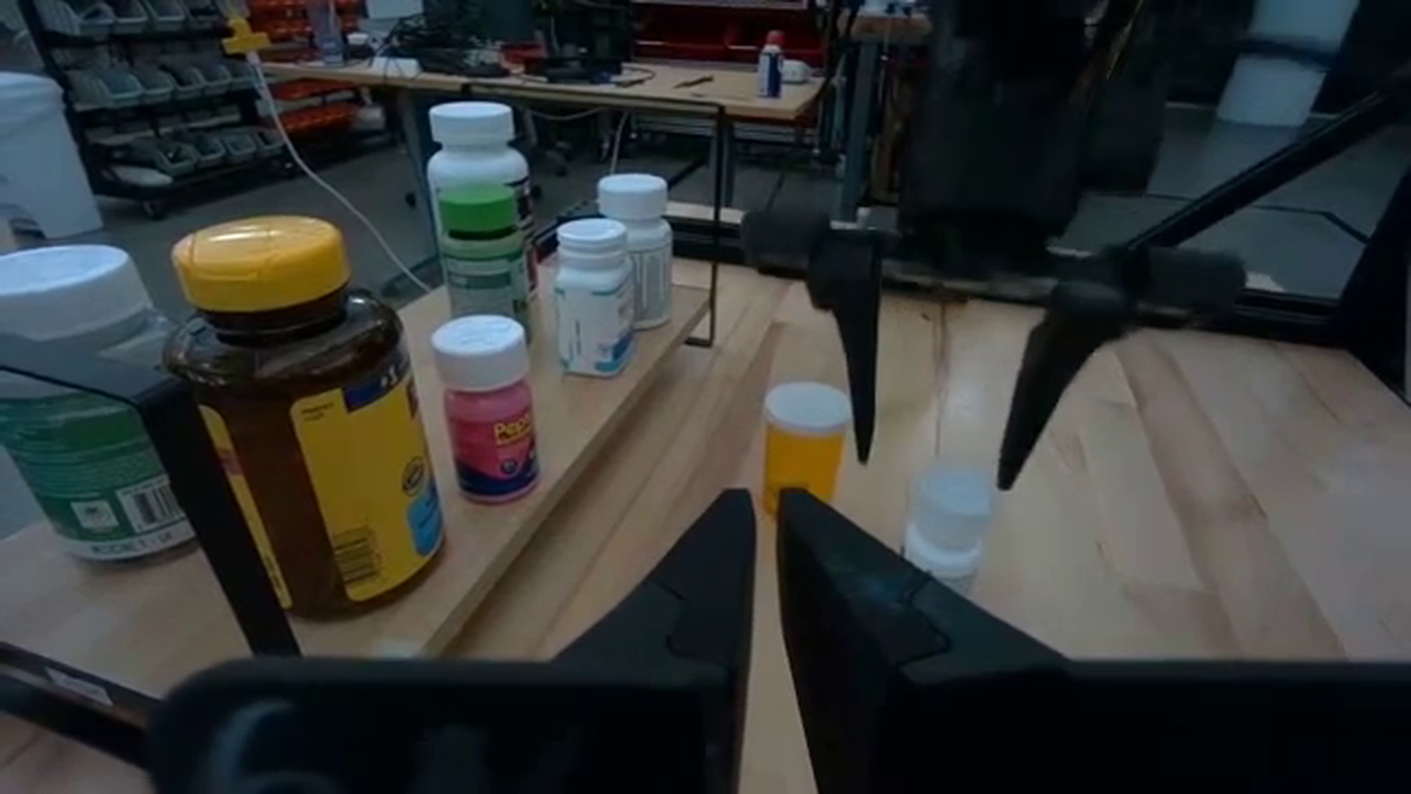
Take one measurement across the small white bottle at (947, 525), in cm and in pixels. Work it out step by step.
True size ≈ 3.4 cm
Edge pixels: (906, 516), (986, 535)
Size in pixels = sqrt((986 - 906)^2 + (535 - 516)^2) = 82 px
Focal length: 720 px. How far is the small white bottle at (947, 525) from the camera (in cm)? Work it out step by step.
Depth = focal length * true size / size in pixels = 720 * 3.4 / 82 = 29.9 cm
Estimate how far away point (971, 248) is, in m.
0.274
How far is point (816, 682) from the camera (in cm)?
8.4
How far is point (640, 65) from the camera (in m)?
2.282
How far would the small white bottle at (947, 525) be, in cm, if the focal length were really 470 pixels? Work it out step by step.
Depth = focal length * true size / size in pixels = 470 * 3.4 / 82 = 19.5 cm
